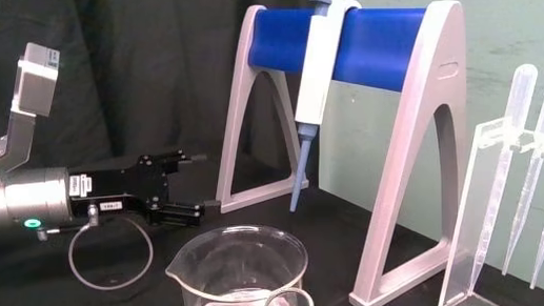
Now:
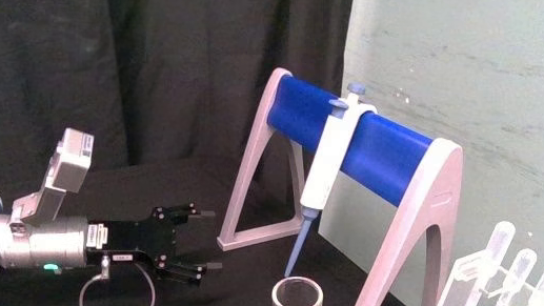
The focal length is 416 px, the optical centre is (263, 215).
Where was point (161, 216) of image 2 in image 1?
[149, 162]
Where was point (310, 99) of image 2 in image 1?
[290, 19]
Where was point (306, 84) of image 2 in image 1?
[282, 10]
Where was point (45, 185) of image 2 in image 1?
[12, 112]
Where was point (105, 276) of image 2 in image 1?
[94, 223]
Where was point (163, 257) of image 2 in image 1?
[155, 198]
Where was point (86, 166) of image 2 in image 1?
[53, 80]
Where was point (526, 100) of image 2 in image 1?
[510, 16]
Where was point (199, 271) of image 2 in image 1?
[196, 210]
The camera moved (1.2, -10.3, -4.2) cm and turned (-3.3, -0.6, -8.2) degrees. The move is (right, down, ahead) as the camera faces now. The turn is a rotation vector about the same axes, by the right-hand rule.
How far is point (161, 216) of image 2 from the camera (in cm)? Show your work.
Match in image 1: (149, 162)
Lens distortion: small
With the camera's turn undone = (149, 162) rotated by (3.3, 0.6, 8.2) degrees = (163, 122)
Disparity in y = 122 - 216 = -94 px
Pixels from centre = 122 - 215 = -93 px
Depth = (focal length × move down - pixels from centre × move ahead) / disparity = (416 × (-10.3) - (-93) × (-4.2)) / (-94) = (-4284.8 - 390.6) / (-94) = -4675.4 / (-94) = 49.7 cm
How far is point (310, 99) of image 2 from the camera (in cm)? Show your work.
Match in image 1: (290, 19)
Lens distortion: small
With the camera's turn undone = (290, 19) rotated by (3.3, 0.6, 8.2) degrees = (325, -5)
Disparity in y = -5 - 99 = -104 px
Pixels from centre = -5 - 215 = -220 px
Depth = (focal length × move down - pixels from centre × move ahead) / disparity = (416 × (-10.3) - (-220) × (-4.2)) / (-104) = (-4284.8 - 924) / (-104) = -5208.8 / (-104) = 50.1 cm
